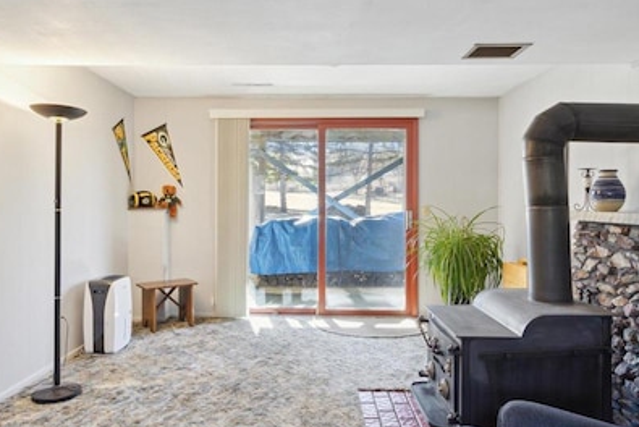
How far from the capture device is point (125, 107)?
513cm

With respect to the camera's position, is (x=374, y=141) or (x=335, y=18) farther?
(x=374, y=141)

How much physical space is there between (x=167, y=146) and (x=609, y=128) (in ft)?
13.8

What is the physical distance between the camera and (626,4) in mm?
2140

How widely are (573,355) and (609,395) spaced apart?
0.84 feet

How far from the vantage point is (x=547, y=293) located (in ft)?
8.59

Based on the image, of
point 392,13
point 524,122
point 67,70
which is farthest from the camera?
point 524,122

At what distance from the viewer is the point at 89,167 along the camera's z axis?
4.30 metres

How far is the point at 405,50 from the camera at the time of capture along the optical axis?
2778 mm

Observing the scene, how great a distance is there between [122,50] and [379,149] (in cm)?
320

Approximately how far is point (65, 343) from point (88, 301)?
0.36m

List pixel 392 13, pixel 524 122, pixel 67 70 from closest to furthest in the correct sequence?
1. pixel 392 13
2. pixel 67 70
3. pixel 524 122

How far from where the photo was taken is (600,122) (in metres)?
2.49

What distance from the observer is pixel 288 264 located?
17.9 ft

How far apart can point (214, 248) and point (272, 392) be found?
7.70 feet

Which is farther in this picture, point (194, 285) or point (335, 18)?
point (194, 285)

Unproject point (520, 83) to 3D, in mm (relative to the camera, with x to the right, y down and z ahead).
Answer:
(1866, -1216, 4718)

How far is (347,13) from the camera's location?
2254 mm

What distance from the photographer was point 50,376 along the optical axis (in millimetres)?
3665

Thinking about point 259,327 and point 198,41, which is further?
point 259,327

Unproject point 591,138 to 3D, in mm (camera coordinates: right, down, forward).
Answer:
(1349, -376, 2528)

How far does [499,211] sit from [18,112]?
4.41 meters

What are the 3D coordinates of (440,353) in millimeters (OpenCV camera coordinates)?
(653, 751, 2772)
